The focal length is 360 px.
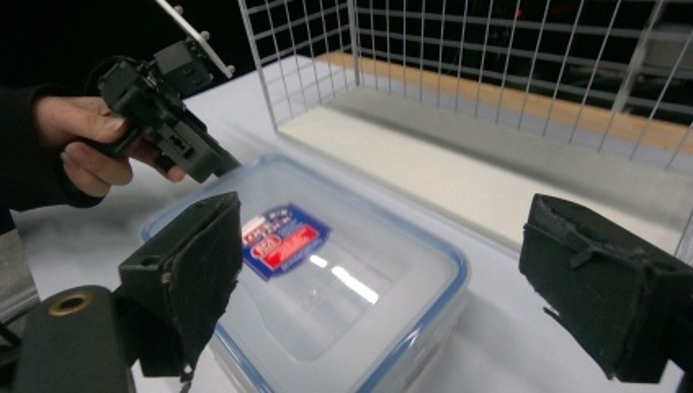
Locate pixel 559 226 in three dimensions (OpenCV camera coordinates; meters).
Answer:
(0.047, 0.007, 0.078)

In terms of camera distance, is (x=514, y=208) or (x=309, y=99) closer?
(x=514, y=208)

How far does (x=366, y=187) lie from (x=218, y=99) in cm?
35.1

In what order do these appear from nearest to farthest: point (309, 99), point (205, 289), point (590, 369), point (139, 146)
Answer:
point (205, 289)
point (590, 369)
point (139, 146)
point (309, 99)

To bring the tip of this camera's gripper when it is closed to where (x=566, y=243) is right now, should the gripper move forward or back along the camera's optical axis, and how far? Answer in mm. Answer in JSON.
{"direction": "back", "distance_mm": 37}

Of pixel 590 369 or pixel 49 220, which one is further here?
pixel 49 220

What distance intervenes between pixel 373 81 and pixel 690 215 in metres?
0.404

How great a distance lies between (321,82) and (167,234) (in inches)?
21.45

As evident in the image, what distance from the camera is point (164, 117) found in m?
0.240

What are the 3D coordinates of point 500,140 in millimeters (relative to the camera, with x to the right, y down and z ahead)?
(162, -58, 370)

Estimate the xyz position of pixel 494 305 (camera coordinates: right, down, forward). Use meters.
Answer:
(0.101, 0.074, 0.241)

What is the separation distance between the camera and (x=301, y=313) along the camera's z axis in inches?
9.87

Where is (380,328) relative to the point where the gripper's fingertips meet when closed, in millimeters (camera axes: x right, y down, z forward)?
(14, 82, 124)

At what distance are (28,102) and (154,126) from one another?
0.503ft

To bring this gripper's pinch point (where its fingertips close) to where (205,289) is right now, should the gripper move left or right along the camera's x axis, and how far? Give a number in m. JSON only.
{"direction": "left", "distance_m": 0.039}

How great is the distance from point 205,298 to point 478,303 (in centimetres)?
21.3

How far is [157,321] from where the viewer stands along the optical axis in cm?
6.5

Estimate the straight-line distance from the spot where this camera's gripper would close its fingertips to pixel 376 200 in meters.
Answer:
0.228

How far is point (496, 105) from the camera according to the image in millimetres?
438

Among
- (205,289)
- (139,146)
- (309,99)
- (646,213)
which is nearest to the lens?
(205,289)

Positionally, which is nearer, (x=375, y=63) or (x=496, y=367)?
(x=496, y=367)

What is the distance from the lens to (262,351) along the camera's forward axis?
233 mm

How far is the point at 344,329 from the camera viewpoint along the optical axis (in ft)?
0.784

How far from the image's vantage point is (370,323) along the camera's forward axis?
0.788 feet

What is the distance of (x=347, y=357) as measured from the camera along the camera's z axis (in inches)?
8.80

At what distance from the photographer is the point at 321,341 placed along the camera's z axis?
0.234 meters

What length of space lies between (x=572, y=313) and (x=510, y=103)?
16.54 inches
